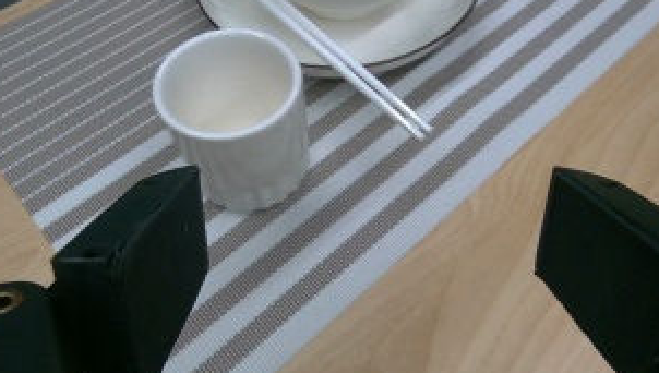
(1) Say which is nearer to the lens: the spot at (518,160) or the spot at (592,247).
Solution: Pretty sure it's the spot at (592,247).
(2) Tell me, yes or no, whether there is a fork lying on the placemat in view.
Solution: No, no fork is visible.
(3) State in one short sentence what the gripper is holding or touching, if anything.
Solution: The gripper is not holding anything.
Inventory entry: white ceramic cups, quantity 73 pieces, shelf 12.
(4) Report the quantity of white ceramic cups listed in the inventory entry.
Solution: 73 pieces
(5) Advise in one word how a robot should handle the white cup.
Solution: Gently
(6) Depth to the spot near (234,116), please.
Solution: Roughly 0.253 m.
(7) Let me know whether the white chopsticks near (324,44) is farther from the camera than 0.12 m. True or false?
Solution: true
